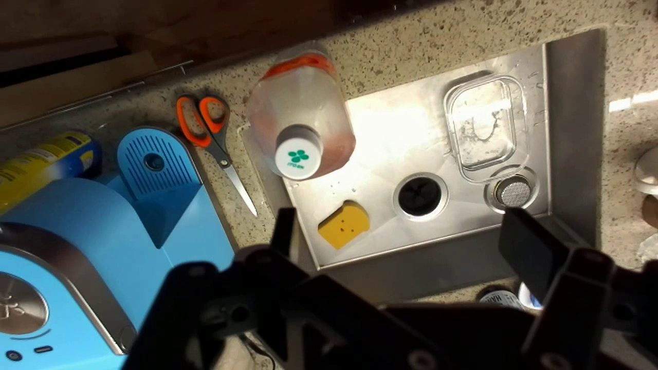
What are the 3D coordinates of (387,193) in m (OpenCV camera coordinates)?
(0.113, 0.016, 0.767)

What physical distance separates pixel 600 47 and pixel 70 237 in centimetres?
66.4

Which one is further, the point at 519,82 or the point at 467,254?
the point at 467,254

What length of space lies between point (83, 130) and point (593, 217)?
0.816m

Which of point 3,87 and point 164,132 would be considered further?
point 3,87

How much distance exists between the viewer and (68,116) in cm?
52.5

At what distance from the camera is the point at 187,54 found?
126.5cm

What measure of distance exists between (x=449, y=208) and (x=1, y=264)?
70.5cm

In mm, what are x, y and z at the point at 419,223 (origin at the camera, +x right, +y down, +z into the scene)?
(186, 81, 799)

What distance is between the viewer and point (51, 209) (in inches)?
12.17

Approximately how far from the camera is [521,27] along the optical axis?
1.629ft

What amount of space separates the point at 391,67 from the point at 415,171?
0.285 metres

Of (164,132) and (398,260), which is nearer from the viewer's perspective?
(164,132)

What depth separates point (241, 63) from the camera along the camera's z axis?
50.2 cm

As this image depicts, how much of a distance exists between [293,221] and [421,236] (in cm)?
70.8

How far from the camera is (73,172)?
1.597ft

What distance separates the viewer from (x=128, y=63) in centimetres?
112.7

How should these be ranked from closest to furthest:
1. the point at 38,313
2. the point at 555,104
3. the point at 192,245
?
the point at 38,313 → the point at 192,245 → the point at 555,104

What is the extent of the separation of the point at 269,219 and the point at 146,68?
90.1 cm

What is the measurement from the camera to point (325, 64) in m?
0.315

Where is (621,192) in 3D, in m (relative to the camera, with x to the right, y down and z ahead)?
(0.468, 0.012, 0.610)

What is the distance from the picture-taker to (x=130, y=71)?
1.121 m

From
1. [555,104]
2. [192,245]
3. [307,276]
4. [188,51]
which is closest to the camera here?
[307,276]
